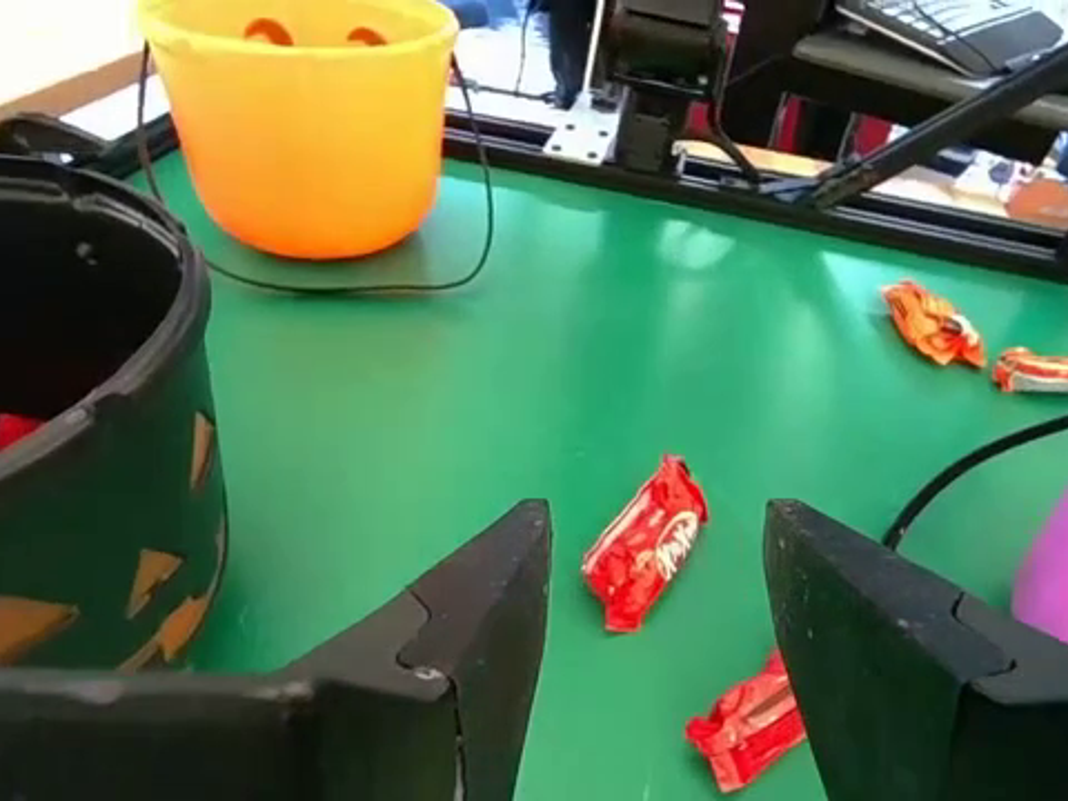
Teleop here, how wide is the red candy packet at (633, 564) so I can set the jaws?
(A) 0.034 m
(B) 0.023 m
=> (A)
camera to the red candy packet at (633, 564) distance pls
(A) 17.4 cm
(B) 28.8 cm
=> (B)
